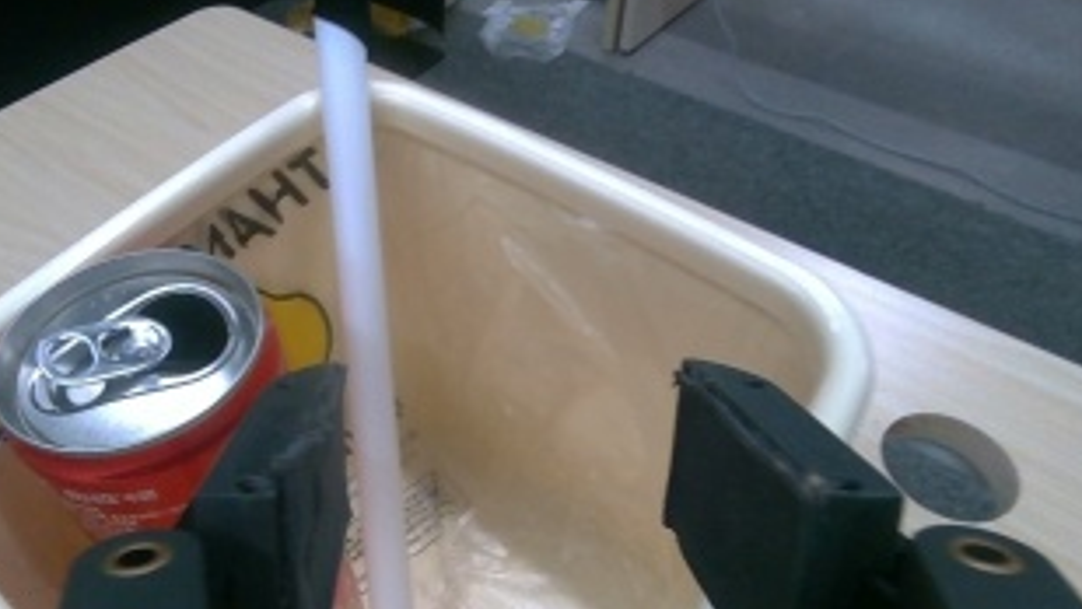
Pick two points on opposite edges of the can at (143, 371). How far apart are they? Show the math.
Real size ≈ 5.5 cm
Opposite edges: (42, 473), (240, 275)
Size in the image = sqrt((240 - 42)^2 + (473 - 275)^2) = 280 px
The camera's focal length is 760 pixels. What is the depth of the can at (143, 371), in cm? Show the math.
Depth = focal length * real size / size in the image = 760 * 5.5 / 280 = 14.9 cm
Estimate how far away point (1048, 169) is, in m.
1.404
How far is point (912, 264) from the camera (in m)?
1.274
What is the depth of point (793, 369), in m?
0.163
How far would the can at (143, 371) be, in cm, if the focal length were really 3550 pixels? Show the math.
Depth = focal length * real size / size in the image = 3550 * 5.5 / 280 = 69.7 cm
